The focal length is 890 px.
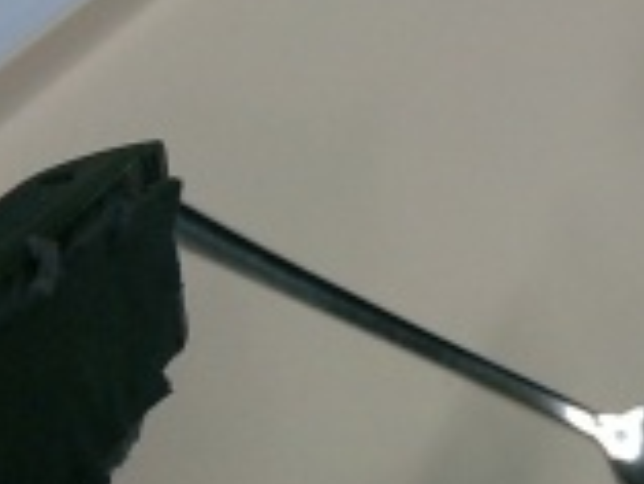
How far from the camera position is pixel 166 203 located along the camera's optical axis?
0.092m

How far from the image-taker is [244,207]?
231mm

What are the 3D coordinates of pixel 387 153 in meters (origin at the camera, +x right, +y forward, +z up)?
(0.018, 0.245, 0.024)

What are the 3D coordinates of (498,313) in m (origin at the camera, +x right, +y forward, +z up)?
(0.044, 0.219, -0.018)

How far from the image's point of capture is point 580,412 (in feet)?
0.670

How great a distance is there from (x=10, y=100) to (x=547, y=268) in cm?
14.2

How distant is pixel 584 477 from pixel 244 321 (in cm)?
8.4

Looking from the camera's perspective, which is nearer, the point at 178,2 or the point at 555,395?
the point at 555,395

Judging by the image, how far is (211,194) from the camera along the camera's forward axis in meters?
0.232

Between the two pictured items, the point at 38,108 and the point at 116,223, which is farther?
the point at 38,108

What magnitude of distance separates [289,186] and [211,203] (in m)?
0.020

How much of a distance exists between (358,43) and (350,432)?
123 mm

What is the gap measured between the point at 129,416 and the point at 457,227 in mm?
157

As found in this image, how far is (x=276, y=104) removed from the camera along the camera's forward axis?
251 millimetres

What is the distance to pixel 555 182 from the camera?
0.803 feet

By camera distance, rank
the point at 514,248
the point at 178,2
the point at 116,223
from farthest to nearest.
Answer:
1. the point at 178,2
2. the point at 514,248
3. the point at 116,223

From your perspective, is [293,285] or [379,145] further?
[379,145]

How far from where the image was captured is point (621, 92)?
268mm

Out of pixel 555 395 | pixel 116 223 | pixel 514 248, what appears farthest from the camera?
pixel 514 248

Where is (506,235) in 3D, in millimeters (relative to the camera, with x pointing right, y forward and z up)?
(49, 233, 1)

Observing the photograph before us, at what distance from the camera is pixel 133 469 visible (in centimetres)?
19.1

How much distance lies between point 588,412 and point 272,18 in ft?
0.484

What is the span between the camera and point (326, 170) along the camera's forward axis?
0.788 ft
